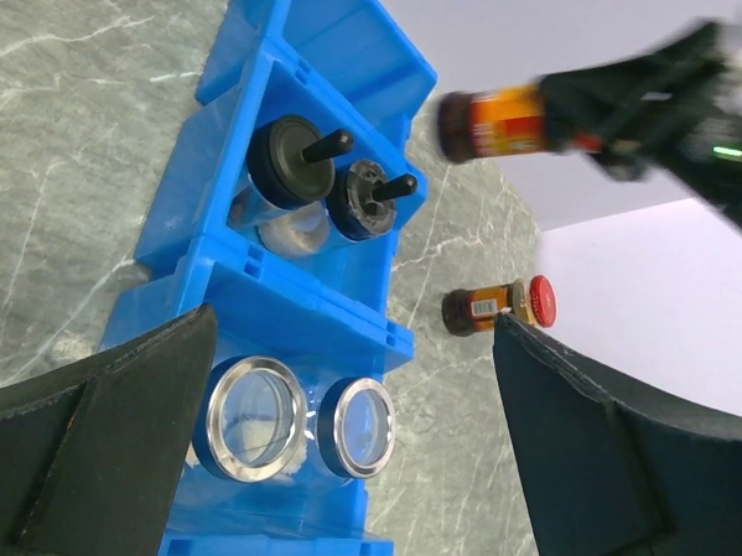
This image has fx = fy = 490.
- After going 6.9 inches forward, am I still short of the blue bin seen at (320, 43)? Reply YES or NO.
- YES
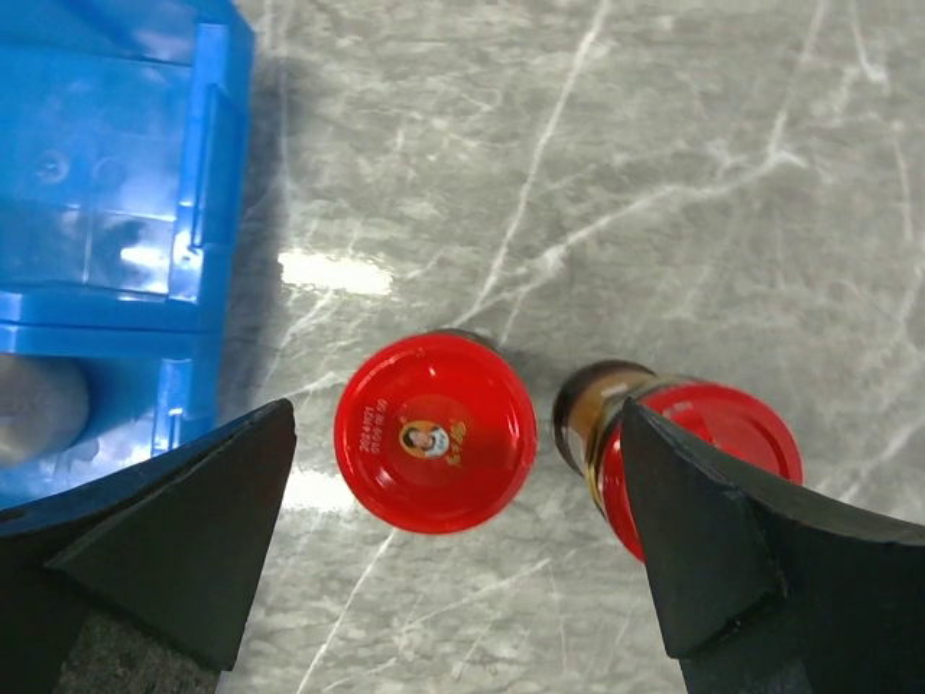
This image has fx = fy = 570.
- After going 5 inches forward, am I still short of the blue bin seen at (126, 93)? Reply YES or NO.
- YES
